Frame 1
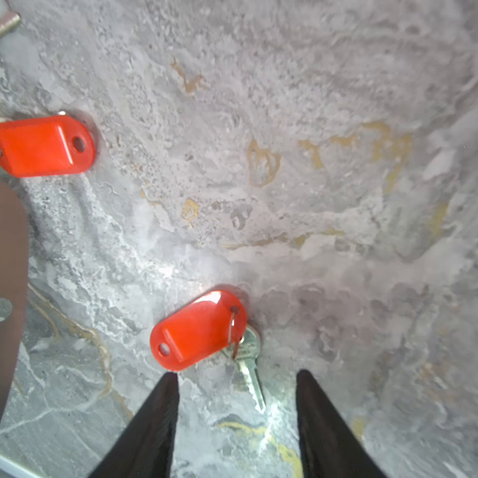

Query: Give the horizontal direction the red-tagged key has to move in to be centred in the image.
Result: Right.
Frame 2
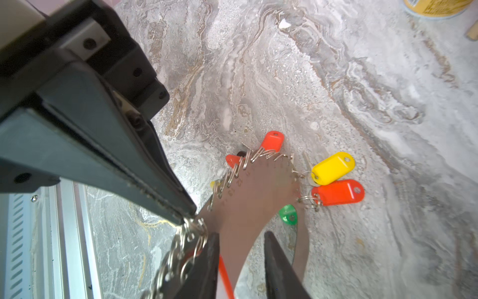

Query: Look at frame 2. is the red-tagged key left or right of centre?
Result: Right.
